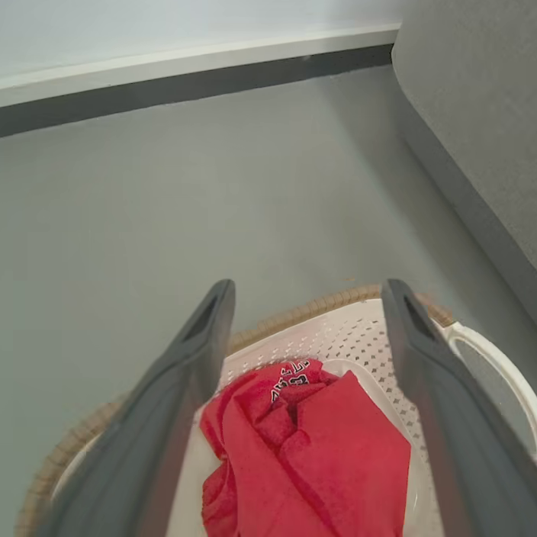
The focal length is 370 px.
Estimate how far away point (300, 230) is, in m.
0.466
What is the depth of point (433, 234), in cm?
51.0
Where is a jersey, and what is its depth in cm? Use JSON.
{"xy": [307, 453], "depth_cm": 27.3}
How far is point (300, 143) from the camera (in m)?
0.522
